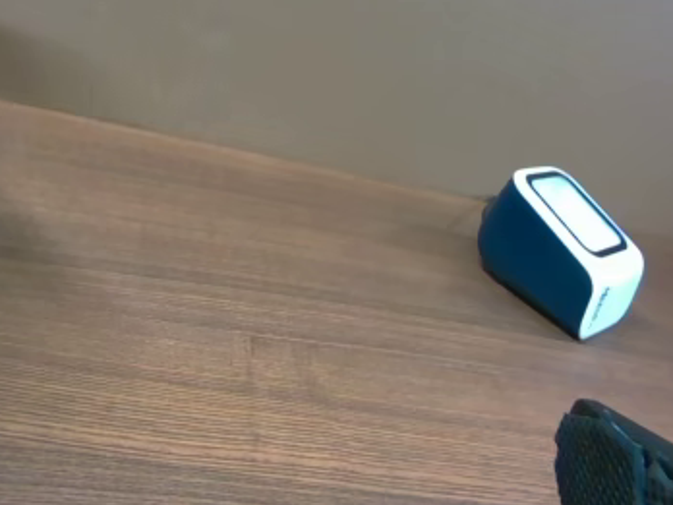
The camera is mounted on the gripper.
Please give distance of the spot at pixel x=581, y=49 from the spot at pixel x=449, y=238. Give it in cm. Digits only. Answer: 22.1
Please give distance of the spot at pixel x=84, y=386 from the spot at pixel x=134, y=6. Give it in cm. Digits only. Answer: 36.2
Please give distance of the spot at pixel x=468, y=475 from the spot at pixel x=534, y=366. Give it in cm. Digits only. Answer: 13.6
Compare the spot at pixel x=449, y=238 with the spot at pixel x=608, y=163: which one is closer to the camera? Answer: spot at pixel x=449, y=238
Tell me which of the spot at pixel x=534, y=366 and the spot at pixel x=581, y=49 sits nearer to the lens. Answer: spot at pixel x=534, y=366
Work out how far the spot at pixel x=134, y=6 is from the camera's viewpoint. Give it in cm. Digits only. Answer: 52.5
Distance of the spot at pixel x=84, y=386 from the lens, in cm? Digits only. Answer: 31.0
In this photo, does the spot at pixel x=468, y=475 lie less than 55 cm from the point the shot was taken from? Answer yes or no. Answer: Yes
